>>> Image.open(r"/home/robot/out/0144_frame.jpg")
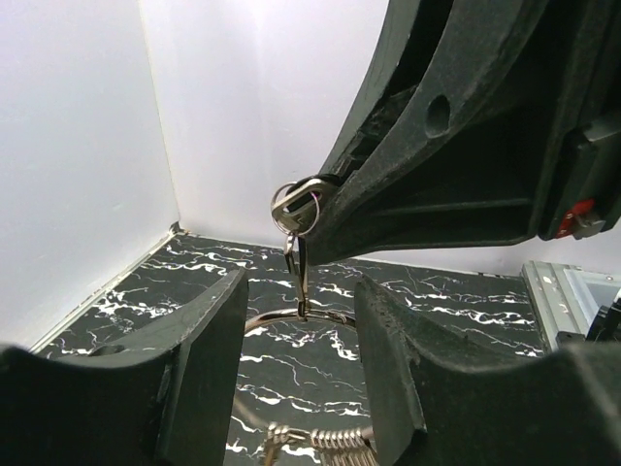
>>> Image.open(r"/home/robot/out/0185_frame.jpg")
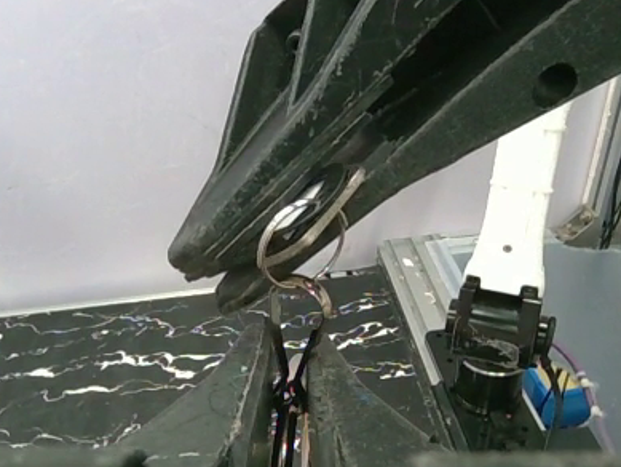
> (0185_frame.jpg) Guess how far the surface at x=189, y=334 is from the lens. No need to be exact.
72 centimetres
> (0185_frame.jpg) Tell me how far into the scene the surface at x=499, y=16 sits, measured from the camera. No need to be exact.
12 centimetres
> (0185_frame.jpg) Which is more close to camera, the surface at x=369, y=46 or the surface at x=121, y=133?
the surface at x=369, y=46
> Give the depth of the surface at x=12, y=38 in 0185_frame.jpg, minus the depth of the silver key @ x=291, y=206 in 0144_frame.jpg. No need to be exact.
51 centimetres
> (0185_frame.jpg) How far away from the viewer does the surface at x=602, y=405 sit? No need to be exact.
60 centimetres
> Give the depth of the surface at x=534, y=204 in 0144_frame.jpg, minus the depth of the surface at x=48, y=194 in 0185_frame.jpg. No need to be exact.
-63 centimetres
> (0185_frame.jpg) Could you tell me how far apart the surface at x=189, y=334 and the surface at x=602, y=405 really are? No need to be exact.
44 centimetres
